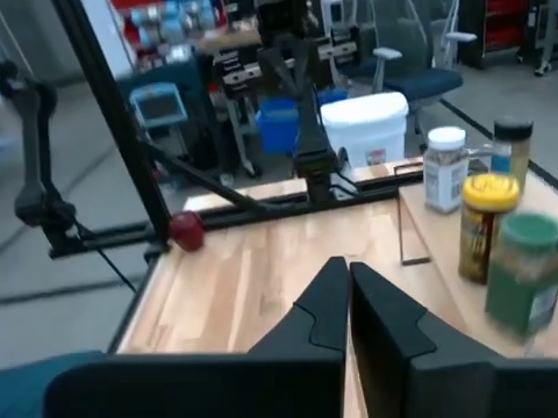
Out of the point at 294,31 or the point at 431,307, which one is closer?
the point at 294,31

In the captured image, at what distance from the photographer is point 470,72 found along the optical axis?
4181mm

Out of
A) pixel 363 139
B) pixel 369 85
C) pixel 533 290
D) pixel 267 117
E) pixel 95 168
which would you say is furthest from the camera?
pixel 95 168

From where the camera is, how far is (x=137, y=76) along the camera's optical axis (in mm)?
2539

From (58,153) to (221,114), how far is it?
2.72 meters

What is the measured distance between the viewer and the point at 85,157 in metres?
4.30

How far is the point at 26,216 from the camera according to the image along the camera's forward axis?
0.85m

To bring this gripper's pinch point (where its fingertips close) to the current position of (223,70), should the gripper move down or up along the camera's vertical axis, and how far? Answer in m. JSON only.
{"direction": "up", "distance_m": 0.187}

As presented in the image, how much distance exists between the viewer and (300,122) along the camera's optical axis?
2.581 feet

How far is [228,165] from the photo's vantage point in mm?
2829

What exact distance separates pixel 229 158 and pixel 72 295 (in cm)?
135.4

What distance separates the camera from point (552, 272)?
0.861 feet

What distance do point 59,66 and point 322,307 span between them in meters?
6.35

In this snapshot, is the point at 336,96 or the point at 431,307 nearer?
the point at 431,307

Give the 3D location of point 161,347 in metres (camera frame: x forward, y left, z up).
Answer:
(0.603, 0.182, -0.217)

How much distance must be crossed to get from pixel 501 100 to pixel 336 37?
3521 millimetres

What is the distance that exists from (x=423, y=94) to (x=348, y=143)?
1.13 m

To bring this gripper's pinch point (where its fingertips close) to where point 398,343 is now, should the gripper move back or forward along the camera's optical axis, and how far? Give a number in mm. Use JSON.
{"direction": "back", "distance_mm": 46}

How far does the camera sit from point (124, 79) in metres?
2.53

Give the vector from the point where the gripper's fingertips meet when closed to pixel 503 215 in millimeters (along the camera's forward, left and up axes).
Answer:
(210, -180, 14)

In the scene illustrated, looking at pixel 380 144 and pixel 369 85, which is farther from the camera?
pixel 369 85

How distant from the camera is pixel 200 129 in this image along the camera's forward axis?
290.5 cm

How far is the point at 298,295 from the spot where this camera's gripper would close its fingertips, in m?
0.54

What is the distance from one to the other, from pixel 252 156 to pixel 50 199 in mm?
2143

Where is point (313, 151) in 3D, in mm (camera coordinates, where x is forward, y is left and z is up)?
(765, -72, 117)

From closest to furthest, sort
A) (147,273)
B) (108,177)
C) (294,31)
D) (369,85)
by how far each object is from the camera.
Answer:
(294,31) → (147,273) → (369,85) → (108,177)

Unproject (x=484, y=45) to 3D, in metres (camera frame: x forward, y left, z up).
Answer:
(4.044, -2.318, 1.847)
